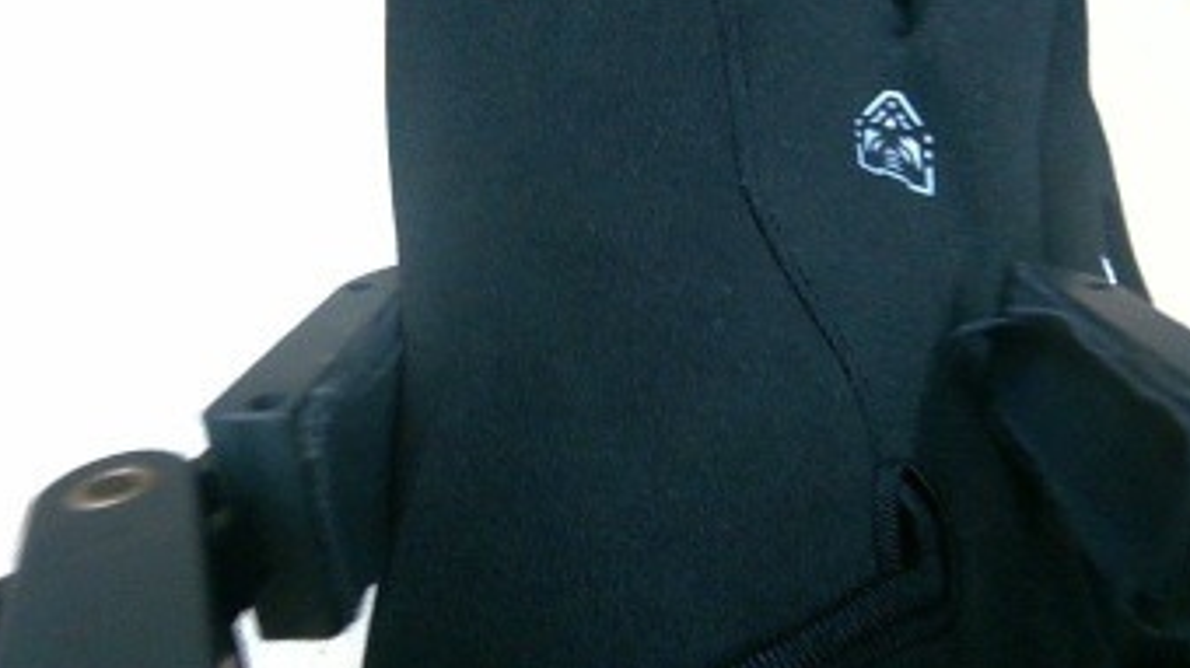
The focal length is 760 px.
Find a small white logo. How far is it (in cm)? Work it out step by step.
Position in the image: (897, 141)
Edges: (855, 143), (932, 143)
Apparent span = 932 − 855 = 77 px
Physical span ≈ 1.0 cm
Depth = focal length × physical span ÷ apparent span = 760 × 1.0 ÷ 77 = 9.9 cm
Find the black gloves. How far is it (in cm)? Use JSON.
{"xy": [708, 340], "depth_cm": 8.7}
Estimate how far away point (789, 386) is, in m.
0.087
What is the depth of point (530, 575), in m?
0.080
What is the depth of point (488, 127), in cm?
9.2
